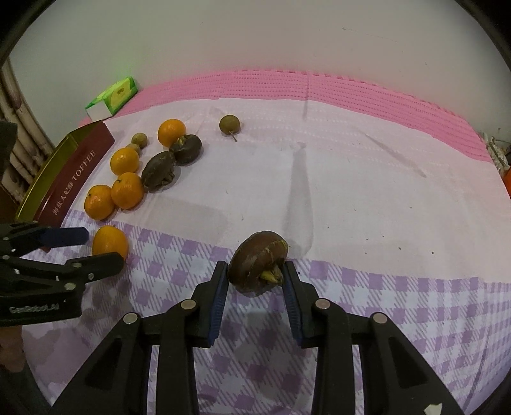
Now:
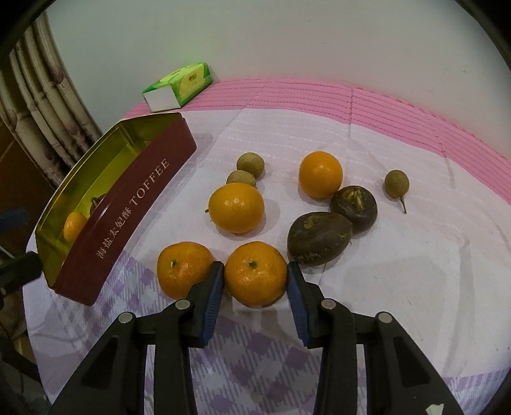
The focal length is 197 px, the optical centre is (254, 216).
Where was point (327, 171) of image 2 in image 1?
[172, 128]
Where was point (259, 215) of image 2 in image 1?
[133, 162]
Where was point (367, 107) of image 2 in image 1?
[244, 83]
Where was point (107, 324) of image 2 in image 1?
[58, 258]
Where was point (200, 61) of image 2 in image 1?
[126, 76]
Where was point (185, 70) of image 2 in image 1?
[115, 86]
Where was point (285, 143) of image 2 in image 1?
hidden
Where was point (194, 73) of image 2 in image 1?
[122, 87]
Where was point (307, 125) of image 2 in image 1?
[186, 108]
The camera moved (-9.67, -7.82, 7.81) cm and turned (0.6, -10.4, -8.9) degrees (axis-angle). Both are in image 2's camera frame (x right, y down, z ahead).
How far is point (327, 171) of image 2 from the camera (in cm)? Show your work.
Same point in image 1: (172, 128)
Lens distortion: too large to triangulate
Estimated depth ~ 13.2 cm
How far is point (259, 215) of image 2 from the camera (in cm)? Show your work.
Same point in image 1: (133, 162)
Lens distortion: too large to triangulate
Estimated depth ~ 13.7 cm
